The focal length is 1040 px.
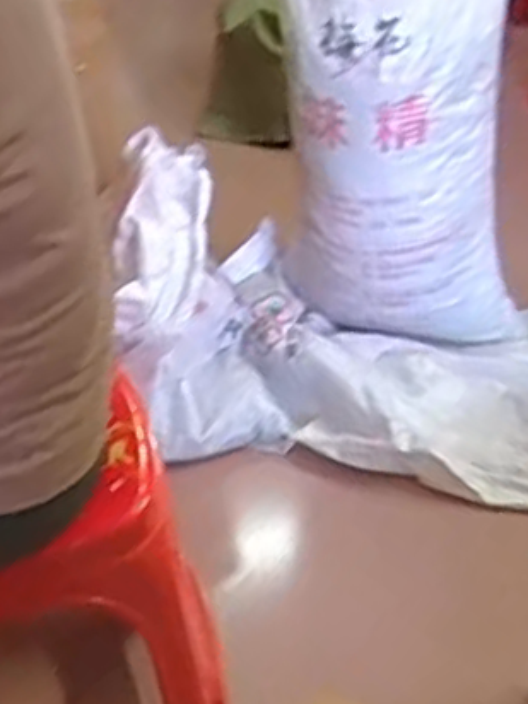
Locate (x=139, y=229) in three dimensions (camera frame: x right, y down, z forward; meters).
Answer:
(-0.165, -0.162, 1.368)

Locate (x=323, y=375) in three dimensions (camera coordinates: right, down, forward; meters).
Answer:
(0.090, 0.035, 1.568)

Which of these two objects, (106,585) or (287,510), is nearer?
(106,585)

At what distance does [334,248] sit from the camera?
1.604 meters

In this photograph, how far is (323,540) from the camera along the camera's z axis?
1.647 m

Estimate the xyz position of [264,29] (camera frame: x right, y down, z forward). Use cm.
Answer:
(-0.1, -67.1, 216.9)

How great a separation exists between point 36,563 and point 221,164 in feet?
4.935

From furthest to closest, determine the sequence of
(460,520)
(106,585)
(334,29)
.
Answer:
(460,520) → (334,29) → (106,585)

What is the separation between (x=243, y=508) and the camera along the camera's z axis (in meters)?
1.637

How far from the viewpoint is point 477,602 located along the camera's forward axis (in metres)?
1.589

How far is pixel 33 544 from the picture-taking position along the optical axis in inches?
36.14

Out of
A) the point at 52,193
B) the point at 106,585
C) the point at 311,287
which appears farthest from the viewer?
the point at 311,287

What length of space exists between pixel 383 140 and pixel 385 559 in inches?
25.23

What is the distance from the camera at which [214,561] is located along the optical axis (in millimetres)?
1696

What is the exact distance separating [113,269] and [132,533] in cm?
53.2

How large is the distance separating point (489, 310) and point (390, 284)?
0.624ft

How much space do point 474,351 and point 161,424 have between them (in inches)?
20.86

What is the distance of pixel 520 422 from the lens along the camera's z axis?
1.576 m

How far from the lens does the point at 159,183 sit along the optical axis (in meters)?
1.386

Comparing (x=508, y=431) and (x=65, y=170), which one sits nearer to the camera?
(x=65, y=170)

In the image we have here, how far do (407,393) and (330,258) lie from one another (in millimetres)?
240

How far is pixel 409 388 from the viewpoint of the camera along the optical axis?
1.616m
